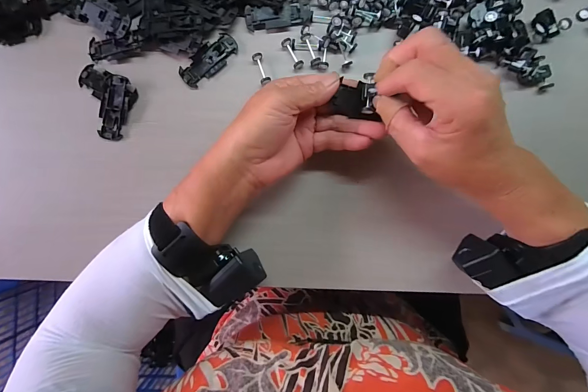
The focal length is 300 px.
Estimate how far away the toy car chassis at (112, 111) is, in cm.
31.2
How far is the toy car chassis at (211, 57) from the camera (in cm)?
30.9
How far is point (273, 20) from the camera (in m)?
0.303
